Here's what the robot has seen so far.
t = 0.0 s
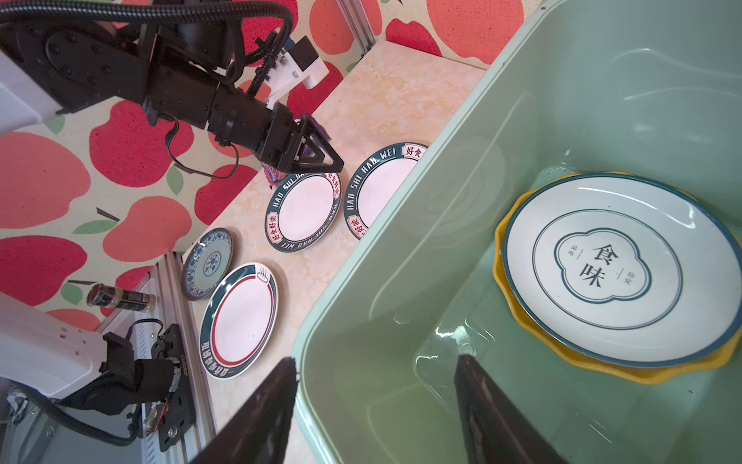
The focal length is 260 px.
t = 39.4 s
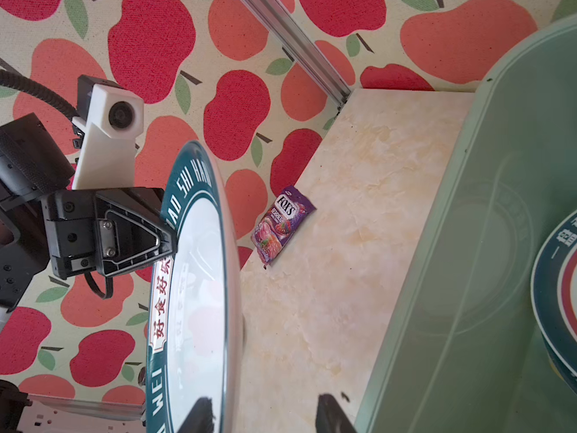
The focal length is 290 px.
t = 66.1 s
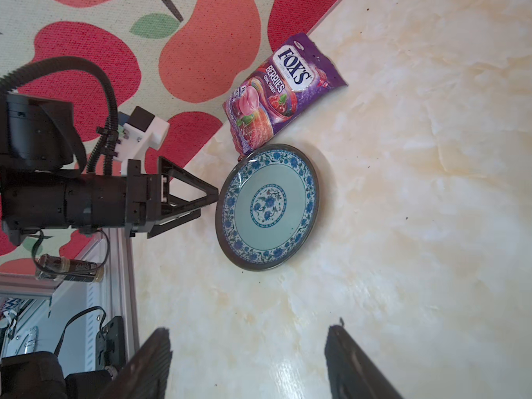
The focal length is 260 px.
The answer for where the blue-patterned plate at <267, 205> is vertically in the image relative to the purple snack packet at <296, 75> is down.
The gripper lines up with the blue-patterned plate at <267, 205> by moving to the right.
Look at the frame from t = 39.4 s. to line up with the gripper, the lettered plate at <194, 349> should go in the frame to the right.
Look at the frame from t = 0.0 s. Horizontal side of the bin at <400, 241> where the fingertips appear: left
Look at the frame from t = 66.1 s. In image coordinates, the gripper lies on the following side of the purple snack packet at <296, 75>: left.
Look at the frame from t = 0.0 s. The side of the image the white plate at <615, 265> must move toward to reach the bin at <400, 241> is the left.
